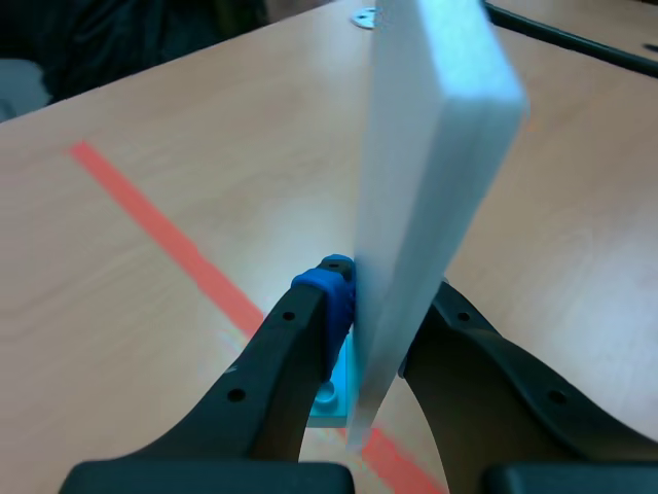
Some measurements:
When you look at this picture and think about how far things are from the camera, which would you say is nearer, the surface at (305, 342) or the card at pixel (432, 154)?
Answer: card at pixel (432, 154)
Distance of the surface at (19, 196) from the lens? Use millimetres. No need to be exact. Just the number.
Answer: 348
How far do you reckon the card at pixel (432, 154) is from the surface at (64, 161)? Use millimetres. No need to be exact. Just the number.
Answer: 432
